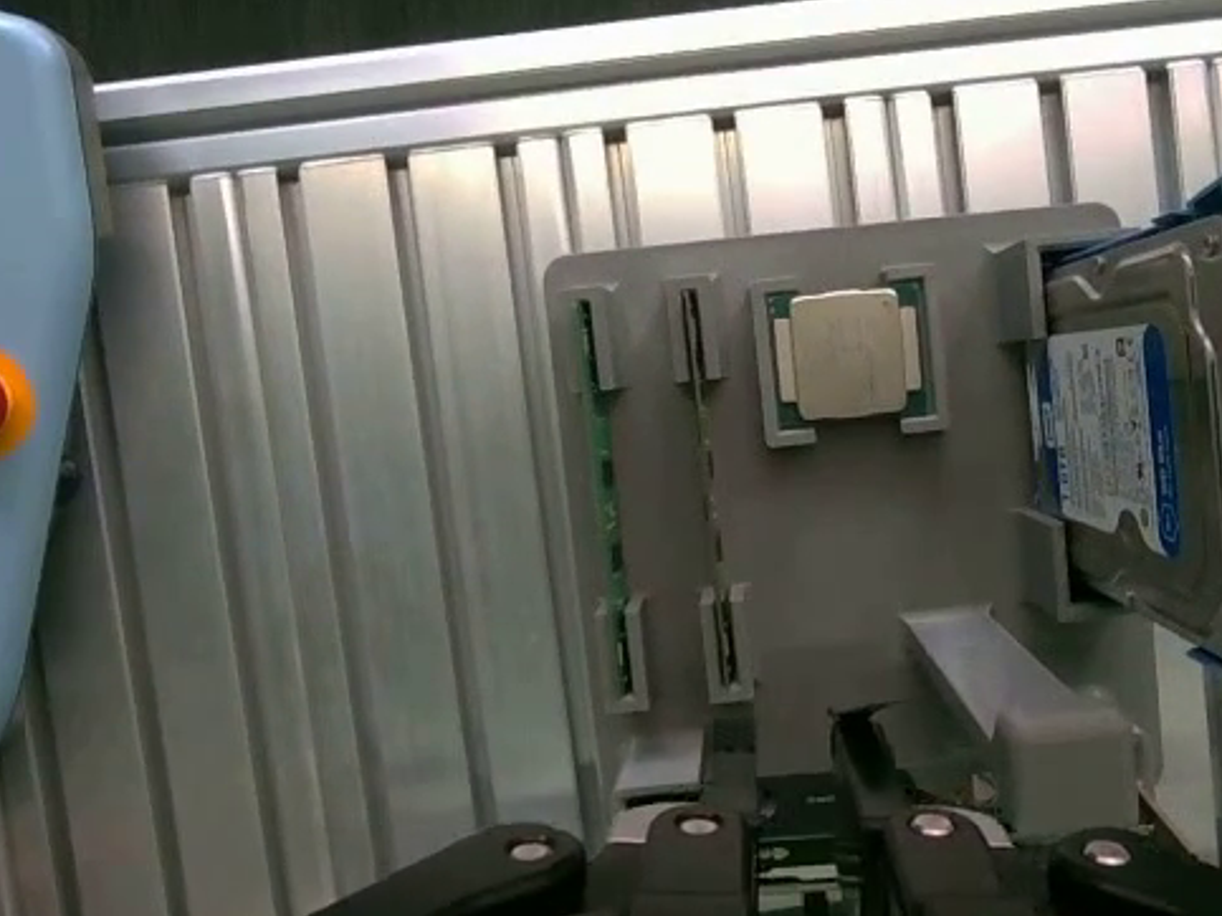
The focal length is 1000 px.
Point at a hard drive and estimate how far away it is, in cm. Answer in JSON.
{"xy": [1185, 413], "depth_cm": 23.4}
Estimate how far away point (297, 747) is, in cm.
36.8
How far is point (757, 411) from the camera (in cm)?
35.7
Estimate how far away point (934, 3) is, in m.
0.362
